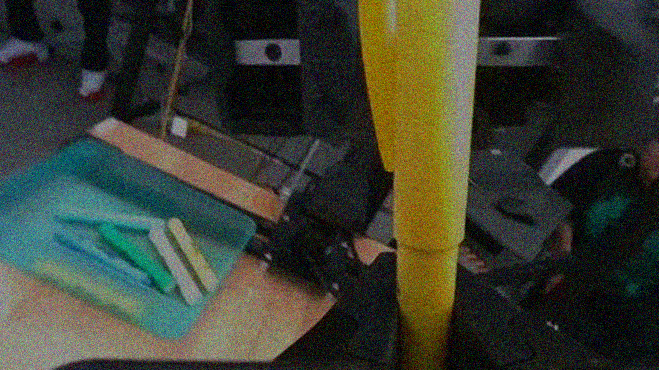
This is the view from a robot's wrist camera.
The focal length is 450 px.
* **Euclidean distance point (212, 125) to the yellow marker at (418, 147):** 259.6 cm
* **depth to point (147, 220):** 61.0 cm
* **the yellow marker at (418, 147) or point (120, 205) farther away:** point (120, 205)
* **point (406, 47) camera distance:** 6.0 cm
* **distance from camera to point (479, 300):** 7.3 cm
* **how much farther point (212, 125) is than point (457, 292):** 247.6 cm
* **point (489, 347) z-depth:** 5.8 cm
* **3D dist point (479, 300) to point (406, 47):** 4.3 cm
